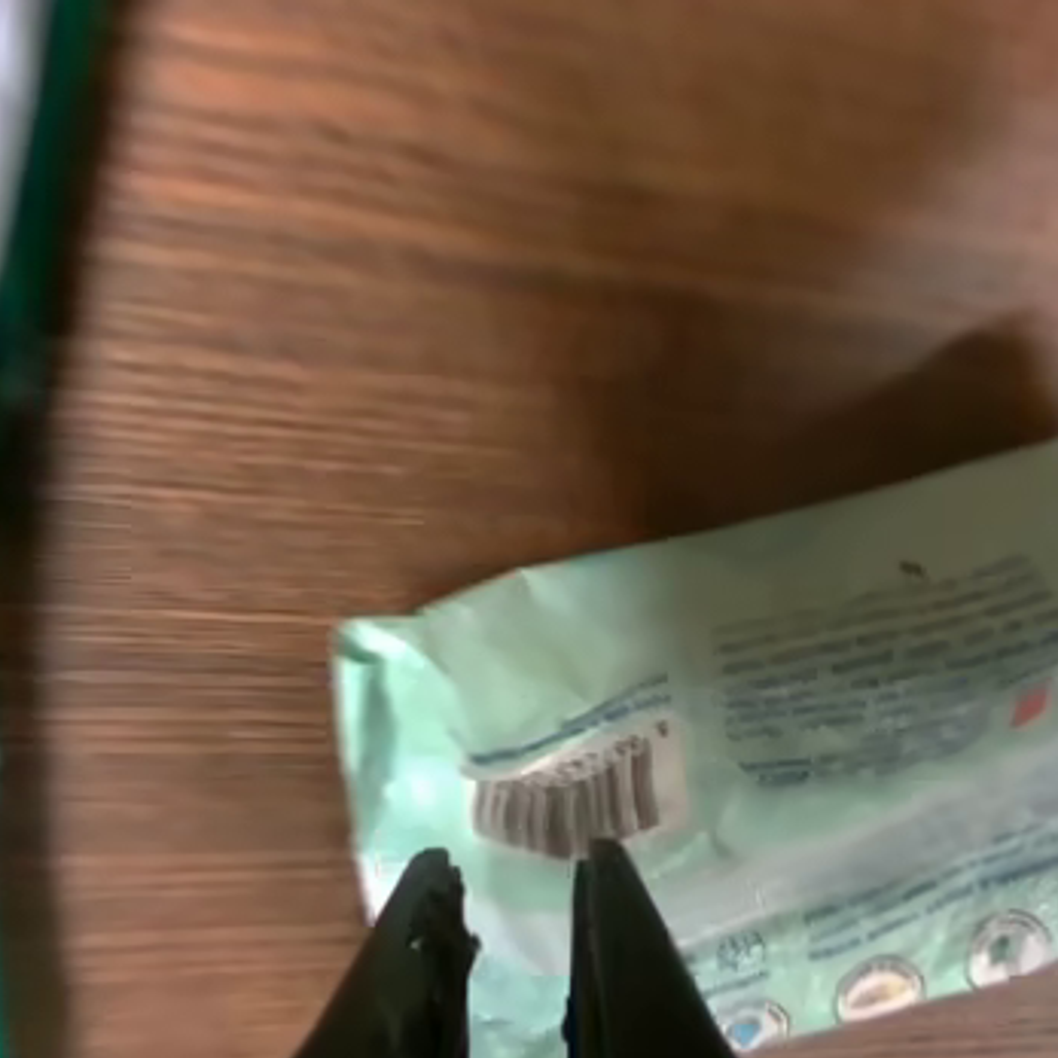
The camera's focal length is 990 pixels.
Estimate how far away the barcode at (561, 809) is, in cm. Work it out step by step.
True size ≈ 2.2 cm
Edges: (484, 834), (655, 779)
Apparent size = √((655 − 484)² + (834 − 779)²) = 180 px
Depth = focal length × true size / apparent size = 990 × 2.2 / 180 = 12.1 cm
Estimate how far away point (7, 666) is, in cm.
11.7
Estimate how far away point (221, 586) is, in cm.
12.0
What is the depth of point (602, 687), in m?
0.119
